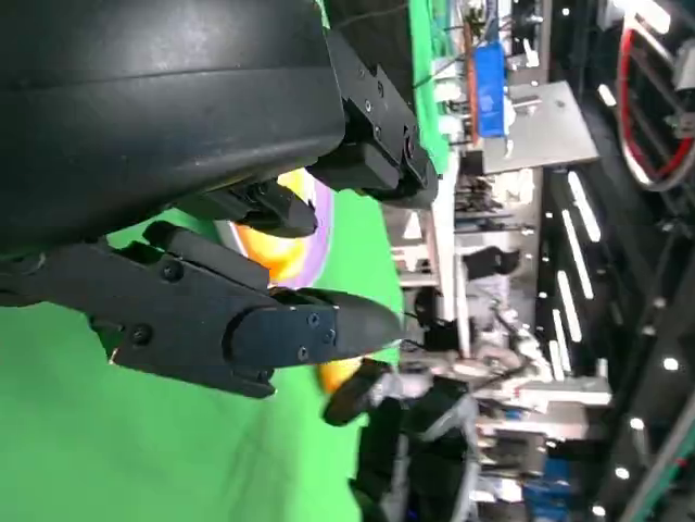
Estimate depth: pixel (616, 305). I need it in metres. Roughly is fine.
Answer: I'd estimate 5.3 m.
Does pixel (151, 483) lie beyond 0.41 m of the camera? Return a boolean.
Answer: False
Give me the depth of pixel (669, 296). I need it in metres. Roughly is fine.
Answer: Estimated at 4.5 m.
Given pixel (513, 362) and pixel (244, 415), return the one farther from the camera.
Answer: Pixel (513, 362) is further.
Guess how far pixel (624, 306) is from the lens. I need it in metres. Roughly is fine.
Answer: The camera is 5.2 m from pixel (624, 306).
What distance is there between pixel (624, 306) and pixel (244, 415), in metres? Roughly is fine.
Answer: It comes to 6.0 m.
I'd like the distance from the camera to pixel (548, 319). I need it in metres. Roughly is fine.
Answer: About 5.7 m.
